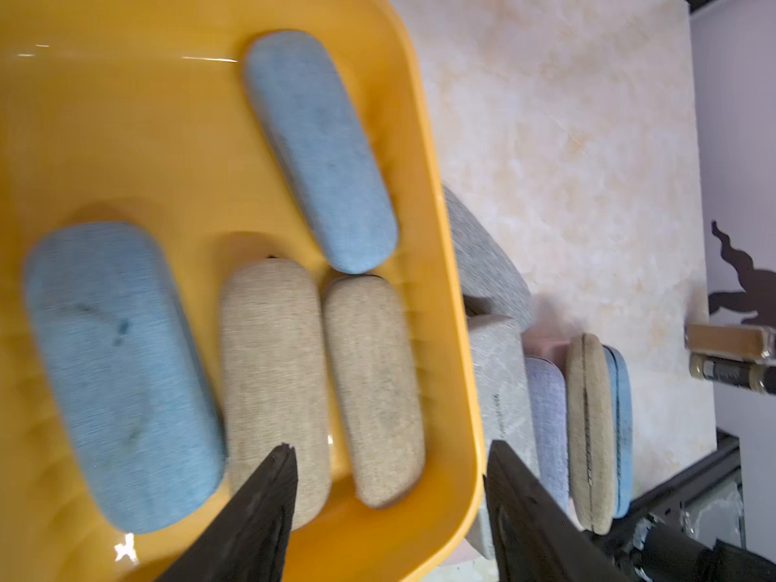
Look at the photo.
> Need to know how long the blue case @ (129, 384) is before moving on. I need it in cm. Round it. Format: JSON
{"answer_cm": 15}
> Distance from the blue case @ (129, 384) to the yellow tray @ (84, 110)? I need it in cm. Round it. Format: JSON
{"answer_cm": 15}
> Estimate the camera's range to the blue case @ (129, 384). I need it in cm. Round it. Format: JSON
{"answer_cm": 16}
